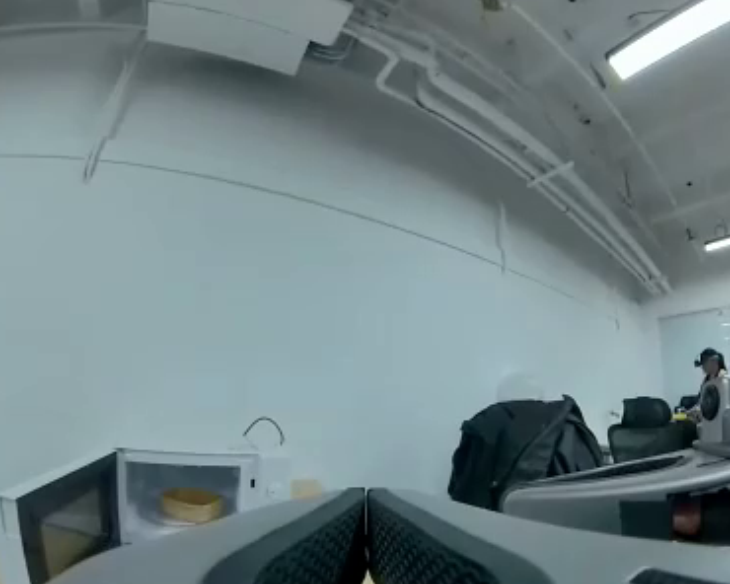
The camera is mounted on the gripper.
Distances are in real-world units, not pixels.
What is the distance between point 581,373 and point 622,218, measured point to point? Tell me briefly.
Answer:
approx 1.67 m
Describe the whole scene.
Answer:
The photo looks along a large pale wall with pipes and lights overhead. A white microwave stands open at the lower left with a yellowish-brown bowl or basket inside, and gripper jaws point in from the bottom edge. On the right are a black item draped over something, an office chair and a person in a dark cap in the background.
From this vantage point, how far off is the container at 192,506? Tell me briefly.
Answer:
Roughly 0.55 m from the viewpoint.
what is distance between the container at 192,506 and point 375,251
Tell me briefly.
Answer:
1.41 m
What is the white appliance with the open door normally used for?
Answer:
It is normally used for heating or cooking food.
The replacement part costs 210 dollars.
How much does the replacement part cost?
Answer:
210 dollars
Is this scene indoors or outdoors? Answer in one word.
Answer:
Indoors
